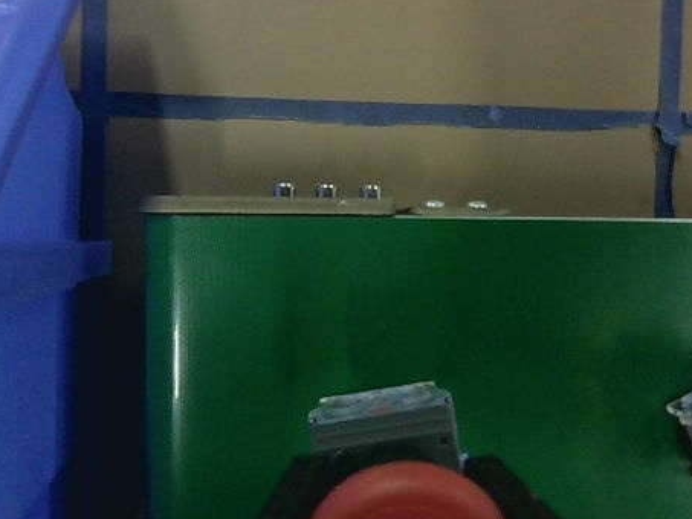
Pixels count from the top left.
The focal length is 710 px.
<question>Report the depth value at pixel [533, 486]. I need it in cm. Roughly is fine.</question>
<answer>Pixel [533, 486] sits about 23 centimetres away.</answer>
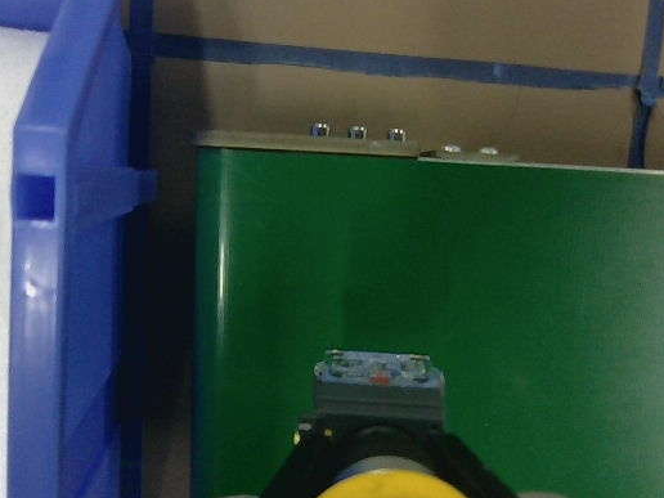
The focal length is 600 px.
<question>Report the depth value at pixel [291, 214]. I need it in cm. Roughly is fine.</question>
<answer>Pixel [291, 214] sits about 21 centimetres away.</answer>
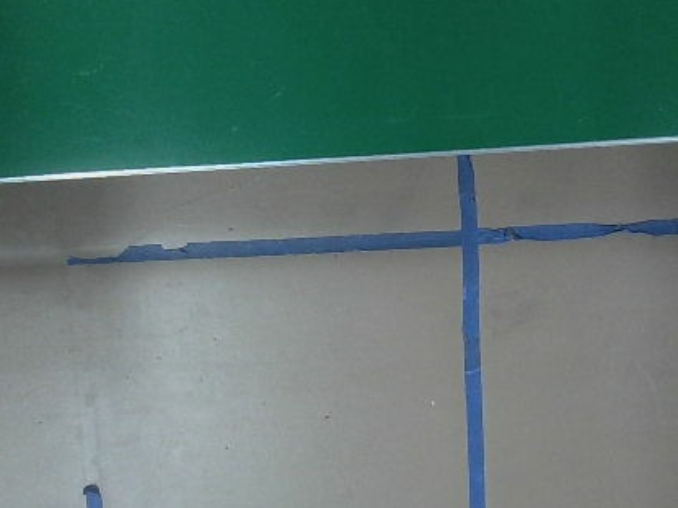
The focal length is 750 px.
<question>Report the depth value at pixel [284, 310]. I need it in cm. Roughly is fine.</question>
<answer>Pixel [284, 310] sits about 47 centimetres away.</answer>
